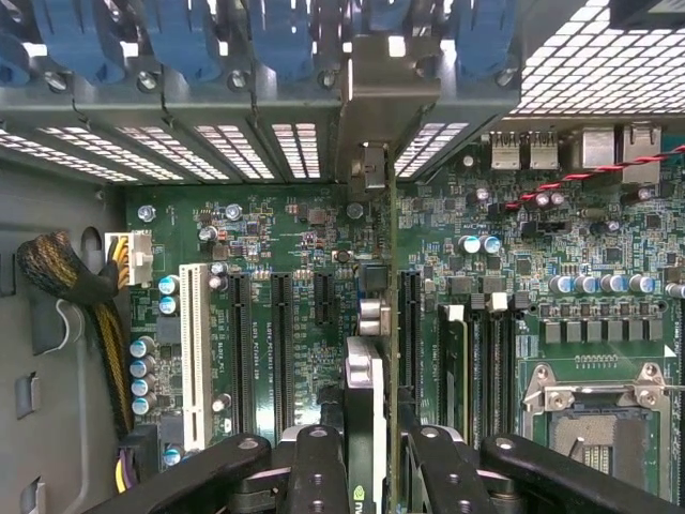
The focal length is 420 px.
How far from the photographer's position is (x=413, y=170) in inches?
7.08

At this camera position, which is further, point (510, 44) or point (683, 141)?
point (683, 141)

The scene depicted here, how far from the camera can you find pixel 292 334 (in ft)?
0.67

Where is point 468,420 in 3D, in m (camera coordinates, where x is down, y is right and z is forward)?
(0.077, 0.062, 0.206)

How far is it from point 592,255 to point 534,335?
4.9cm

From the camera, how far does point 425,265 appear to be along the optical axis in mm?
206

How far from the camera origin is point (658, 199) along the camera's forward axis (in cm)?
20.9

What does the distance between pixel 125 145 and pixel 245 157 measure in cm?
3.9

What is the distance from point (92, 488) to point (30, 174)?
134 millimetres

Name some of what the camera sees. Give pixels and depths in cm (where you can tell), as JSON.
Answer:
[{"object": "gpu", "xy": [377, 320]}, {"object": "processor socket", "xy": [593, 428], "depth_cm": 20.8}, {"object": "green motherboard", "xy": [288, 245], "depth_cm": 20.4}]

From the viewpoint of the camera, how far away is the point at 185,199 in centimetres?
20.2

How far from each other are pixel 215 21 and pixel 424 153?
0.276 feet

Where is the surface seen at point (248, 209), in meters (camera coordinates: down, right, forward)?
(-0.026, -0.045, 0.203)

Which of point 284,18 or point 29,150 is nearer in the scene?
point 284,18

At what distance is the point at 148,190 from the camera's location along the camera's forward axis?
0.661 feet

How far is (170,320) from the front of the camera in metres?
0.20

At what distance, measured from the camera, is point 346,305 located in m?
0.20

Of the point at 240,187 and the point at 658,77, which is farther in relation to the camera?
the point at 240,187
